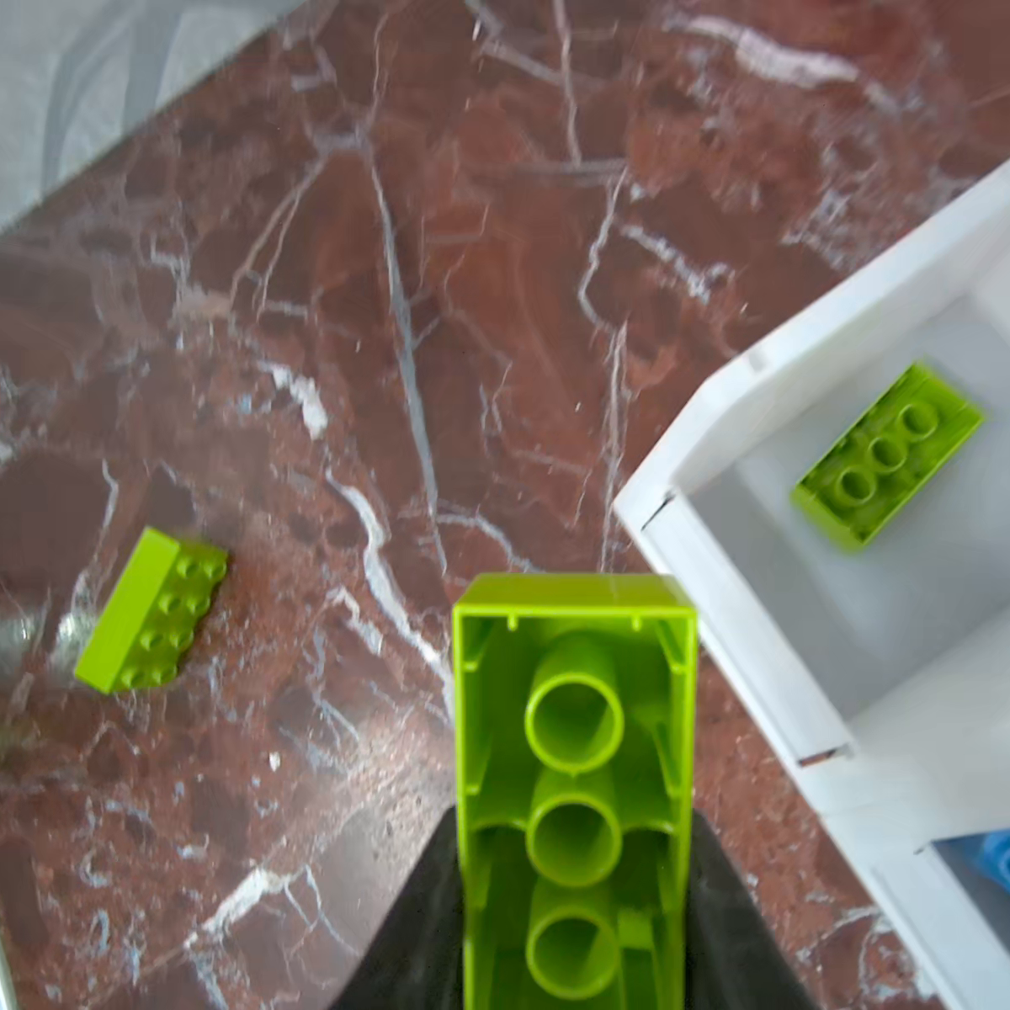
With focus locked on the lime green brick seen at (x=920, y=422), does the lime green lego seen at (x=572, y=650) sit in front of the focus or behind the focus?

In front of the focus

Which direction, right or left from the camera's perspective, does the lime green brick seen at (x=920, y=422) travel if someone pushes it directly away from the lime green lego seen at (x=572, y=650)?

Right

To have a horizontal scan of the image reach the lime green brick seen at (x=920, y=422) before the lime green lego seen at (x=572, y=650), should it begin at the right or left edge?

Right

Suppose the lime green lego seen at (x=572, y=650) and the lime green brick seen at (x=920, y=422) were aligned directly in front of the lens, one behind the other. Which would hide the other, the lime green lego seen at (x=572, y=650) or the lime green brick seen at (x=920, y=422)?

The lime green lego

